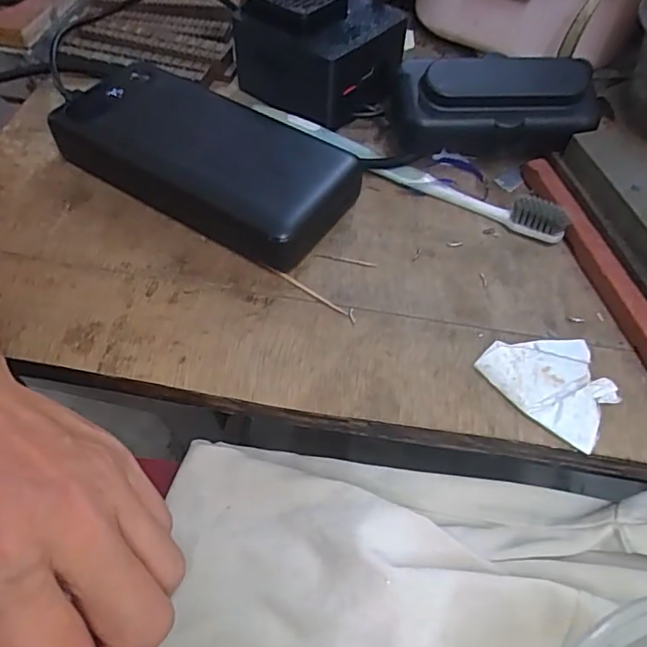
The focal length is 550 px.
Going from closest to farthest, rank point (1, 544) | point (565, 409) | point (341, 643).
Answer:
1. point (1, 544)
2. point (341, 643)
3. point (565, 409)

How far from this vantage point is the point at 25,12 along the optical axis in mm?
456

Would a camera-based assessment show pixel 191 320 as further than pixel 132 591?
Yes

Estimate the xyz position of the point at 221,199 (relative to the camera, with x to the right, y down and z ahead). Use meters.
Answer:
(-0.047, -0.057, 0.250)

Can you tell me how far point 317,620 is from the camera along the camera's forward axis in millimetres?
192

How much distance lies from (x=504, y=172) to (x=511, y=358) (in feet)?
0.412

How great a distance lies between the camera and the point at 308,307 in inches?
9.76

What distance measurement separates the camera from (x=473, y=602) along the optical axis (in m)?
0.189

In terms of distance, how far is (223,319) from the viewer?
0.242 meters

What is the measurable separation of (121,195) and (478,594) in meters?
0.247

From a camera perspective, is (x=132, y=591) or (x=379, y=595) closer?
(x=132, y=591)

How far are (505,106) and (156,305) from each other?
196mm

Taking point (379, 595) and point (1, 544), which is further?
point (379, 595)

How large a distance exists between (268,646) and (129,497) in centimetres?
7.3

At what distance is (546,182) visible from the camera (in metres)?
0.288

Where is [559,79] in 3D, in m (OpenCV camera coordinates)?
(0.119, -0.123, 0.275)

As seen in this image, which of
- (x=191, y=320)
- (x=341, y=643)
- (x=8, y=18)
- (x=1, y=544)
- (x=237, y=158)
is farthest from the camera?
(x=8, y=18)

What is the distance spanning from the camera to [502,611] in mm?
192

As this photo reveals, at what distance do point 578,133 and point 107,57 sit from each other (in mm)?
282

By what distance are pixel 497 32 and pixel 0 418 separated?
1.131 feet

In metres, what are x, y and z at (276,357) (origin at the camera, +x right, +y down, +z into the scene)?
(-0.020, 0.015, 0.232)

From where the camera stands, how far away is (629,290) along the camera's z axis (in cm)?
24.3

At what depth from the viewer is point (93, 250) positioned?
0.861 ft
